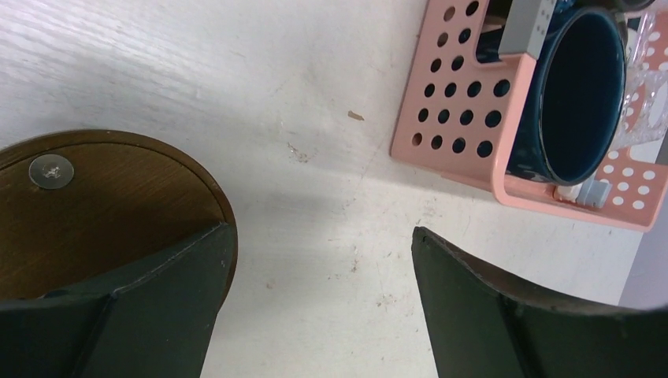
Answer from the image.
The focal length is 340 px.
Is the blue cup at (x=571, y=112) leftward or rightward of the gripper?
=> right
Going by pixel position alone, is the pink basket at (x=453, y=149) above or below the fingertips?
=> above
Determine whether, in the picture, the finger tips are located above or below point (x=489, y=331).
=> above
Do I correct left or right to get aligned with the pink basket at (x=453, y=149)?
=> right
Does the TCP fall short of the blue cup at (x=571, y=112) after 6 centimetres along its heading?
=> yes
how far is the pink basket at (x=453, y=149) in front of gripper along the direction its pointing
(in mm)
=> ~50 millimetres
